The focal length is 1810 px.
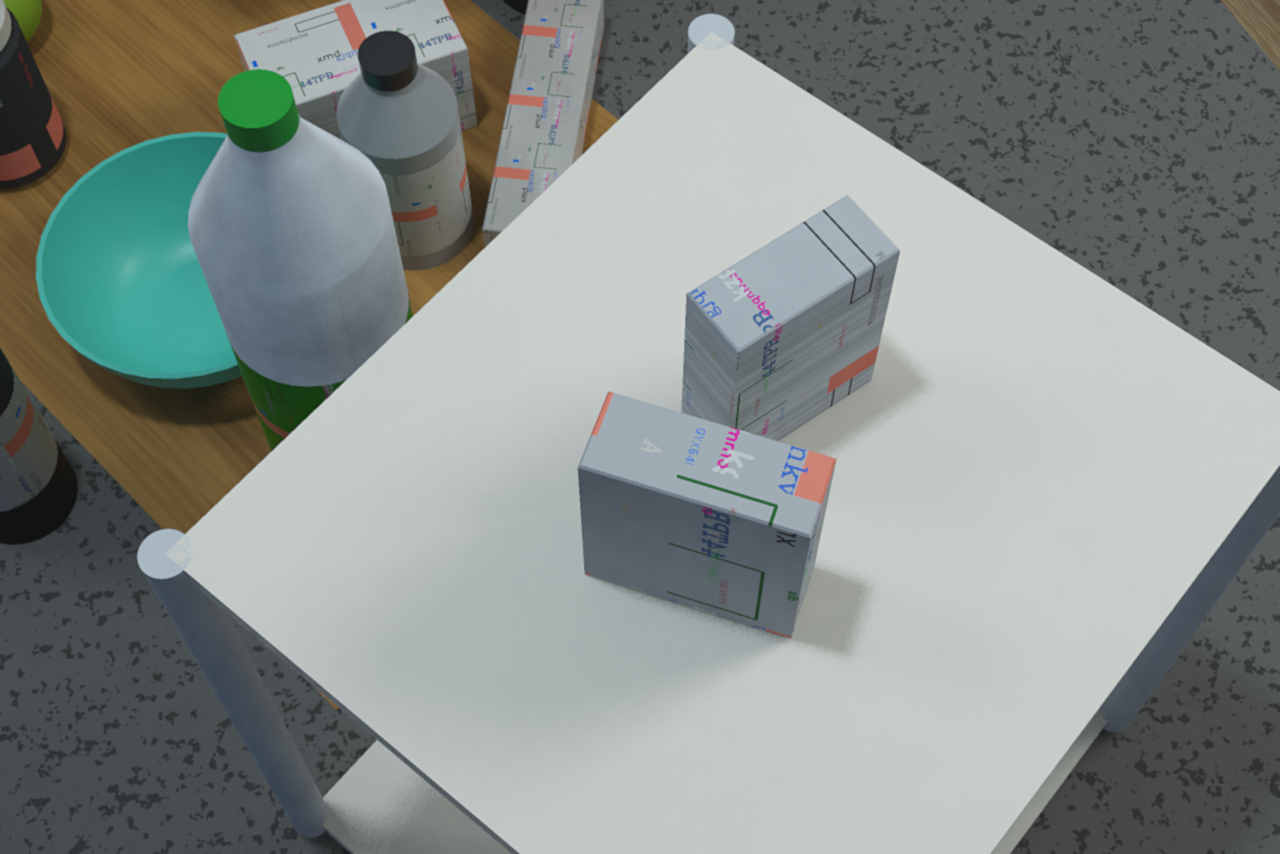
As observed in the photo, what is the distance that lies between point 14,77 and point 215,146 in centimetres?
11.6

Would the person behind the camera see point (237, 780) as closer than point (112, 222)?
Yes

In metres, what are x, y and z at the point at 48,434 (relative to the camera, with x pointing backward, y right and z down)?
(-0.945, -0.308, 0.004)

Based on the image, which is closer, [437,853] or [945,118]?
[437,853]

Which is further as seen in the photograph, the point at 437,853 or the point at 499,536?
the point at 437,853

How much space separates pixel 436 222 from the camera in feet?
3.360

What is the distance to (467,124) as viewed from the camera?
110.4cm

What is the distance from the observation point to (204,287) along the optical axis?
1049mm

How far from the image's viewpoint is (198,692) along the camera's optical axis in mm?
936

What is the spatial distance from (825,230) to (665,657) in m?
0.151

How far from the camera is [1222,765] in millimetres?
917

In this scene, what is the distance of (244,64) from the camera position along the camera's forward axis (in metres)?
1.055

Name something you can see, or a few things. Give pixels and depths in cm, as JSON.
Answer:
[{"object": "bottle", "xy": [294, 252], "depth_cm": 76.5}]

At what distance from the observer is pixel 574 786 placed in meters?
0.584

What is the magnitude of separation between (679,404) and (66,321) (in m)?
0.474

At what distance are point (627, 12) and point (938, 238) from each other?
20.48 inches

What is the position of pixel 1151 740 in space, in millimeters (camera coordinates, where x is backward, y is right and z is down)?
(-924, 261, 160)

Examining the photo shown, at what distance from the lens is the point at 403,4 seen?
1.061 metres
